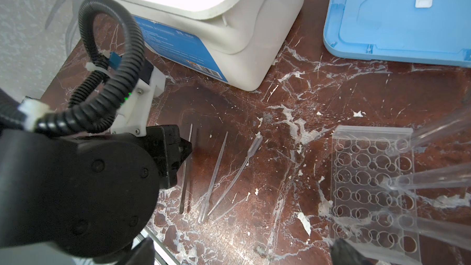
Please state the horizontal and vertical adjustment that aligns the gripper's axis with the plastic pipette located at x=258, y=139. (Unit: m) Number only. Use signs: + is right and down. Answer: 0.031, 0.029
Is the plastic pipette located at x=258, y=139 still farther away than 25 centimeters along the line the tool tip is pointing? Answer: no
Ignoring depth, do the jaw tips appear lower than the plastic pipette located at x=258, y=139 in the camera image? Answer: yes
